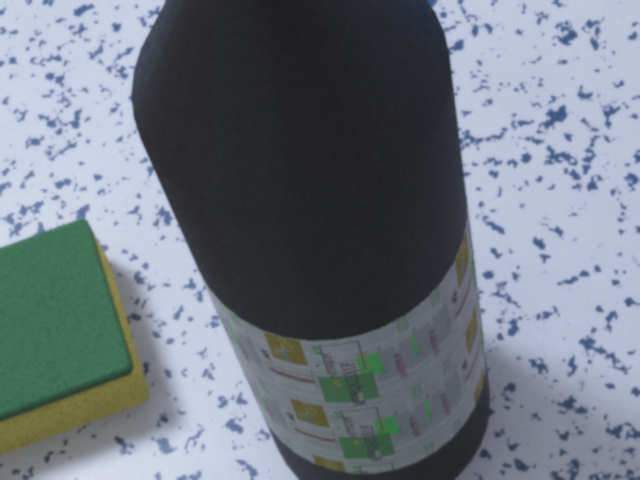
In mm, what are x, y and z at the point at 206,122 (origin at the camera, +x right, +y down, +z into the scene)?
(-29, -30, 418)

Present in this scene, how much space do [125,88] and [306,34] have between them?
13.79 inches

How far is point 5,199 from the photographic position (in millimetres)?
720

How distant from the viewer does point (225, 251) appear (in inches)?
17.96

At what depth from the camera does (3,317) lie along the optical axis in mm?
652

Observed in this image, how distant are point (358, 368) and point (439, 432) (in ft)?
0.27

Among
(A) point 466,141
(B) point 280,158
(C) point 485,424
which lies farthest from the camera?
(A) point 466,141

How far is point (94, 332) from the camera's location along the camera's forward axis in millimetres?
643

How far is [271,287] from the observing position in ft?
1.53

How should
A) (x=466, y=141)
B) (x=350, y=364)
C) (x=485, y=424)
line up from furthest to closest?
(x=466, y=141)
(x=485, y=424)
(x=350, y=364)

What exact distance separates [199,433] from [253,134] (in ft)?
0.86

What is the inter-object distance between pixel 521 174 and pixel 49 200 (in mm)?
205

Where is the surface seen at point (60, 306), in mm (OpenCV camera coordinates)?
(-103, 26, 651)

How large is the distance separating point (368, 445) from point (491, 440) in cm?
8.3

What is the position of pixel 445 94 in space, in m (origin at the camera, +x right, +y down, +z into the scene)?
(0.033, -0.039, 0.437)

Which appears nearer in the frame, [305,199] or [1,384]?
[305,199]

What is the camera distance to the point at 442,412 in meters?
0.57

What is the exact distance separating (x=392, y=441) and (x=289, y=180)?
176 mm

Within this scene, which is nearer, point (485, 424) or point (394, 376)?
point (394, 376)

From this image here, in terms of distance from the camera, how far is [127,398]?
0.65 metres

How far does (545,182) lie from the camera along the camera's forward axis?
68.7 centimetres

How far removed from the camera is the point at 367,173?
16.68 inches

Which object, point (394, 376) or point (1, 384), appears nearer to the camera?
point (394, 376)
